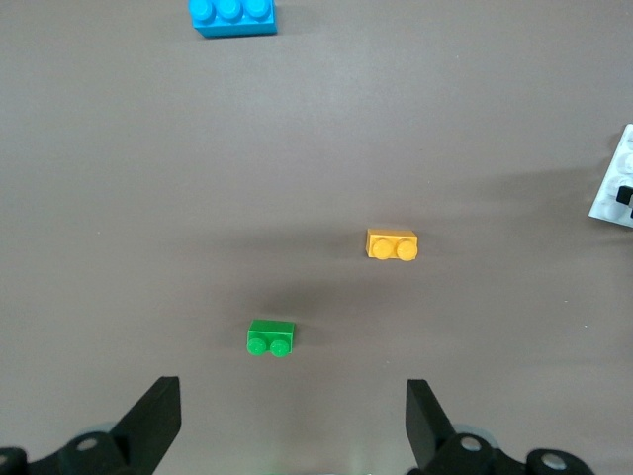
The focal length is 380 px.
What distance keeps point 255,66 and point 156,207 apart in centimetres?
22.9

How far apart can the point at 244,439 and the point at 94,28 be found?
0.62m

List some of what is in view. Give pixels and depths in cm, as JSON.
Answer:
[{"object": "yellow block", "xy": [392, 244], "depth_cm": 49.4}, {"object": "green two-stud brick", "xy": [271, 338], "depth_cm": 53.1}, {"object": "blue three-stud brick", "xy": [232, 15], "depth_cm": 42.5}]

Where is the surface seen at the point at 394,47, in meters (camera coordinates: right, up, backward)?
(0.093, 0.242, -0.476)

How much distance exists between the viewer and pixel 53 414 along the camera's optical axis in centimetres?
60.5

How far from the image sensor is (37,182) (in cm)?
51.5

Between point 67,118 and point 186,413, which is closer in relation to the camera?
point 67,118

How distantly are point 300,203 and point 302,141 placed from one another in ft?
0.27

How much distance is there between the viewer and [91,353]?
0.58 m

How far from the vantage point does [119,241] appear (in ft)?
1.76

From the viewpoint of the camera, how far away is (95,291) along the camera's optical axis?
0.55 meters

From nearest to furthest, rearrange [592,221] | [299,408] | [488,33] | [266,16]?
[266,16]
[488,33]
[592,221]
[299,408]

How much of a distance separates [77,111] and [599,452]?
3.076 feet

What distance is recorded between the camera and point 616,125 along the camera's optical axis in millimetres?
499

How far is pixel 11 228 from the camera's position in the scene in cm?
53.1

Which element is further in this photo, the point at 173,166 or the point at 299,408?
the point at 299,408

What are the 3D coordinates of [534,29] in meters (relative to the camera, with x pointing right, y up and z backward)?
(0.267, 0.264, -0.471)

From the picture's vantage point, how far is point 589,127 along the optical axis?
50.0cm
